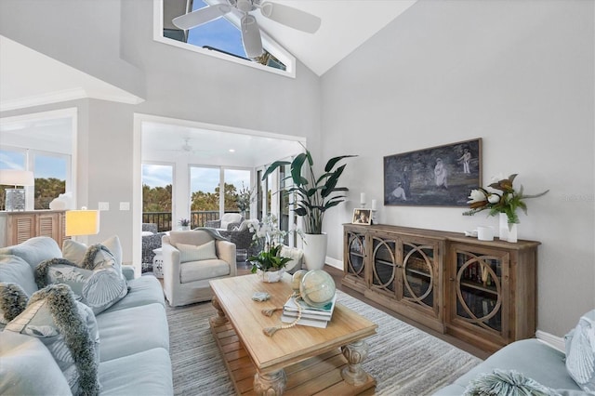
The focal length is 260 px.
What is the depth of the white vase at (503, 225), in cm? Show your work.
Endpoints: (503, 213), (503, 240)
True span ≈ 23.3 cm
Span in the image = 240 − 213 = 27 px
Depth = focal length × true span ÷ span in the image = 260 × 23.3 ÷ 27 = 224.4 cm
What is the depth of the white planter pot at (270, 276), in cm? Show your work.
Endpoints: (256, 273), (284, 272)
True span ≈ 26.3 cm
Span in the image = √((284 − 256)² + (273 − 272)²) = 28 px
Depth = focal length × true span ÷ span in the image = 260 × 26.3 ÷ 28 = 244.2 cm
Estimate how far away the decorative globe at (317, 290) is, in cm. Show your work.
Endpoints: (317, 269), (317, 307)
True span ≈ 24.7 cm
Span in the image = 307 − 269 = 38 px
Depth = focal length × true span ÷ span in the image = 260 × 24.7 ÷ 38 = 169.0 cm
